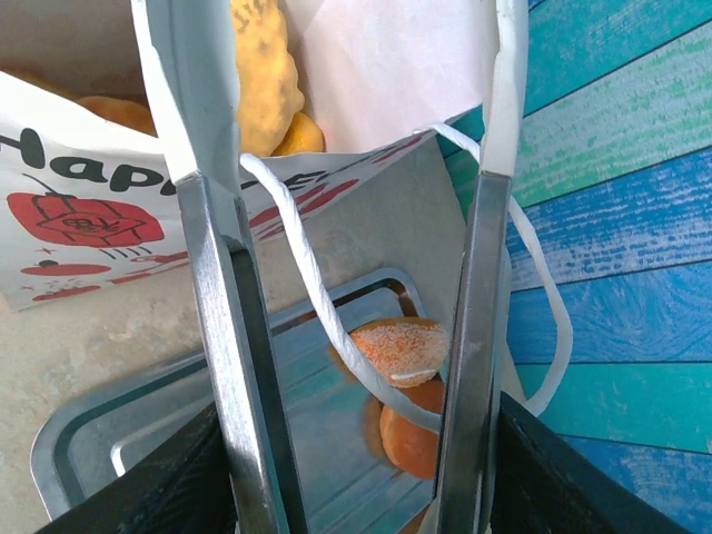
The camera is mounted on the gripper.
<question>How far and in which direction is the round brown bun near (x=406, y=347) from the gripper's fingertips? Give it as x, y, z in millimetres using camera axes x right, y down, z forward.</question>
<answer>(44, 42, 298)</answer>
